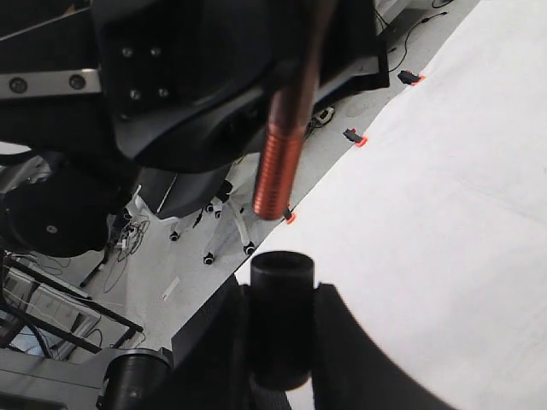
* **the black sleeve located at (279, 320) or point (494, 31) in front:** the black sleeve located at (279, 320)
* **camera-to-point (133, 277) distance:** 337.3 cm
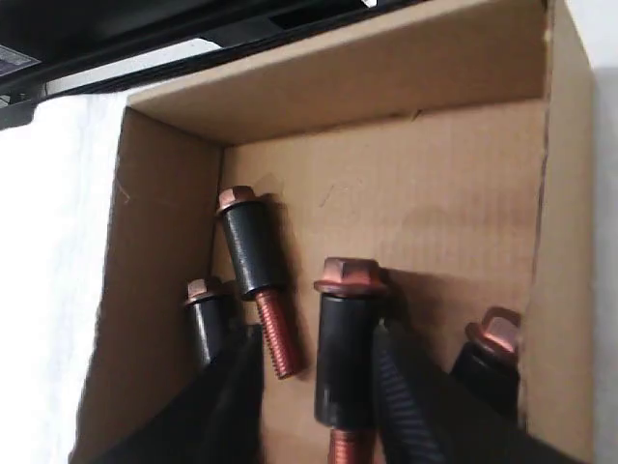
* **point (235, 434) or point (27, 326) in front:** point (235, 434)
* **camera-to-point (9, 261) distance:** 35.6 cm
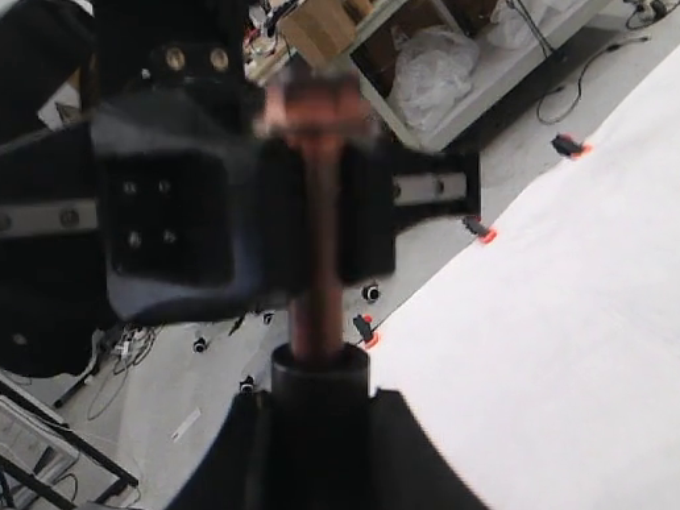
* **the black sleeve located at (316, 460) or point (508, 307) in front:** the black sleeve located at (316, 460)
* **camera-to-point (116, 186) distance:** 12.5 cm
